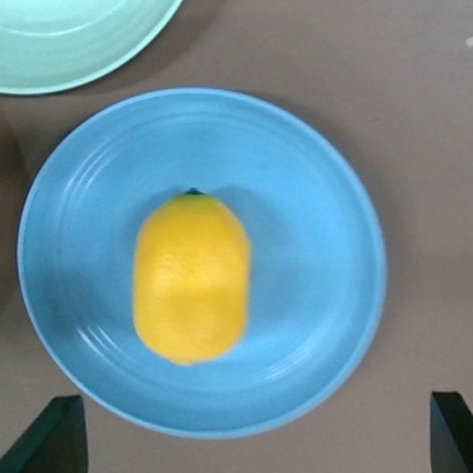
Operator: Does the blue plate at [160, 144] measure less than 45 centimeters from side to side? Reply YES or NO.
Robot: YES.
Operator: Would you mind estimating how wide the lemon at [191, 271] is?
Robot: Just about 5.3 centimeters.
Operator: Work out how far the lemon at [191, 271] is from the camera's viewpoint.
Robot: Its depth is about 26.7 centimeters.
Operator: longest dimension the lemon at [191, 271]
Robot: around 8.4 centimeters
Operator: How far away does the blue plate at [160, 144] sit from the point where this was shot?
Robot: 30.5 centimeters.
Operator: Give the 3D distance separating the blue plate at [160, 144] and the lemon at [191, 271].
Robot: 7.5 centimeters or so.
